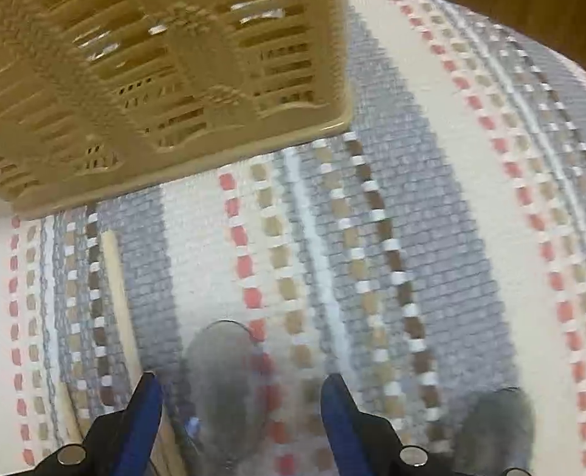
how far apart point (68,96) and point (237,64)
[mm] Digits only.
58
I want to know how far point (468,467) is from the camera. [mm] Digits only.
104
How much distance separates the camera from point (376,286)? [mm] Digits only.
135
How far into the scene is point (247,227), counting from the camera? [mm] Digits only.
149
What's the camera depth reading for point (121,393)? [mm] Digits only.
131
What's the range from the camera to point (237,64)? [mm] Digits only.
116
